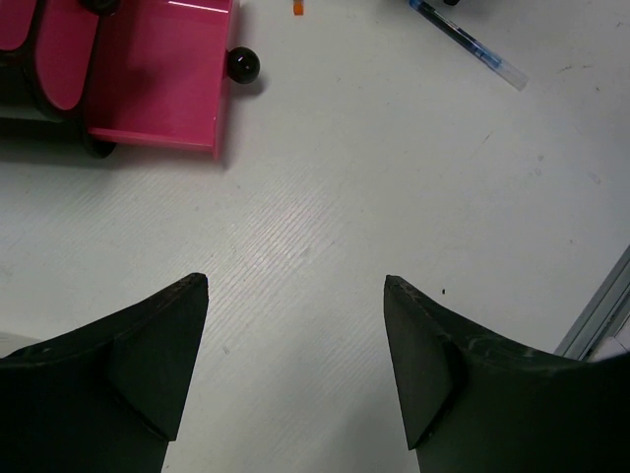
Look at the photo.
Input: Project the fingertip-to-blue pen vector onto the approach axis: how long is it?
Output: The along-axis distance from the fingertips to the blue pen works out to 31.0 cm.
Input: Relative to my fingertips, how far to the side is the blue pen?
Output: The lateral move that lines the hand up with the blue pen is 16.5 cm to the right.
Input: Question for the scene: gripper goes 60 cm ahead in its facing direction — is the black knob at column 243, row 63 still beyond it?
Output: No
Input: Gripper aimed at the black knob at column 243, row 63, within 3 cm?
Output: No
